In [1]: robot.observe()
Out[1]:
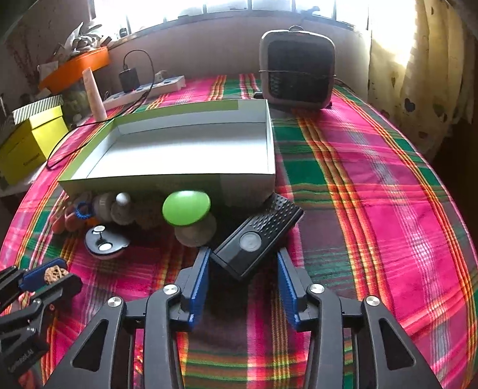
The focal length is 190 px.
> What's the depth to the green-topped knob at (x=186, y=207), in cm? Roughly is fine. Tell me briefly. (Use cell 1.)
Roughly 12 cm from the viewpoint.
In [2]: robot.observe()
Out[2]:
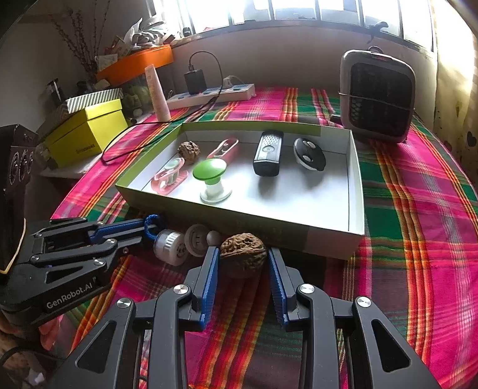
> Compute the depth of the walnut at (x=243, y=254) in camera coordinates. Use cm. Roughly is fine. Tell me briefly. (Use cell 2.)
About 11 cm.
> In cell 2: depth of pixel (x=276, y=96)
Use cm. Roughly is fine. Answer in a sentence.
It's about 42 cm away.
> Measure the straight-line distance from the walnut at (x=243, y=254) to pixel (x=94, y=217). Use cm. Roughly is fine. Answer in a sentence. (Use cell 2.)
They're about 23 cm apart.
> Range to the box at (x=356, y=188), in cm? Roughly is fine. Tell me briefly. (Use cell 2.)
14 cm from the camera.
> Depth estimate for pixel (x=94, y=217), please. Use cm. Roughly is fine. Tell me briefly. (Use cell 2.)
Looks like 22 cm.
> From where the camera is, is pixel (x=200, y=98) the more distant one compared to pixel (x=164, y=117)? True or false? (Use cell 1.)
True
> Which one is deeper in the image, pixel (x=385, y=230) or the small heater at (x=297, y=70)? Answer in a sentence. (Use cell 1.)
The small heater at (x=297, y=70), it's more distant.
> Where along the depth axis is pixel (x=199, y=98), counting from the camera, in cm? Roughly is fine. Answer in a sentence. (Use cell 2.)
It's roughly 45 cm from the lens.
